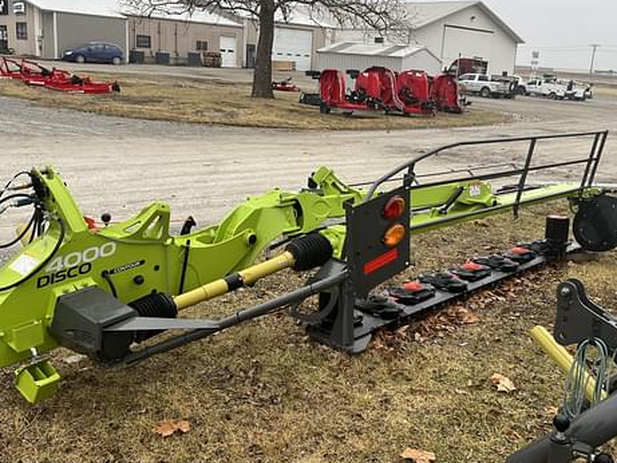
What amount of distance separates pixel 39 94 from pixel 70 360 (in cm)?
1906

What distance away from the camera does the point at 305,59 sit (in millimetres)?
56465

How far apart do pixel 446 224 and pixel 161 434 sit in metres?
2.83

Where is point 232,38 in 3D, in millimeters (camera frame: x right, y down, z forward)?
(-5912, -15000, 53323)

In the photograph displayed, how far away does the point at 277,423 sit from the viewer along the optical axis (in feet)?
12.3

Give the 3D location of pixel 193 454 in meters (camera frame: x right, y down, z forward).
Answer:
(-0.57, 1.11, 3.47)

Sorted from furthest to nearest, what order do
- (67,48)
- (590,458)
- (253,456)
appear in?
(67,48) → (253,456) → (590,458)

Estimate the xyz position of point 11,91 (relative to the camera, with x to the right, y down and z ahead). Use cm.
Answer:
(-938, -442, 2186)

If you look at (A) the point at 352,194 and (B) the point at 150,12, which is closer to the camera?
(A) the point at 352,194

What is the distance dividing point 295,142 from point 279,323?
11.2 meters

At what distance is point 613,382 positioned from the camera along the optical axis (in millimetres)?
2941

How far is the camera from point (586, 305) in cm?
288

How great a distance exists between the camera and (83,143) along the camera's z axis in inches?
531

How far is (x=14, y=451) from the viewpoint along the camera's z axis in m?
3.43

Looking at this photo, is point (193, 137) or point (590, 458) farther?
point (193, 137)

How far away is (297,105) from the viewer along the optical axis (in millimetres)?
24956

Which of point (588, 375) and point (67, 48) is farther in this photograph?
point (67, 48)

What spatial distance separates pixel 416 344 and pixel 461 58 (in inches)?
2052

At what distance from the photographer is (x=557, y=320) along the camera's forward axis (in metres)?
2.99

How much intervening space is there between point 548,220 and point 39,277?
4949 millimetres

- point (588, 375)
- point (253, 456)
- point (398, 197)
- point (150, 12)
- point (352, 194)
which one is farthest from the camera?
point (150, 12)

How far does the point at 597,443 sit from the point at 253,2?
74.9ft

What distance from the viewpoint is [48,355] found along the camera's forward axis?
4.39 meters
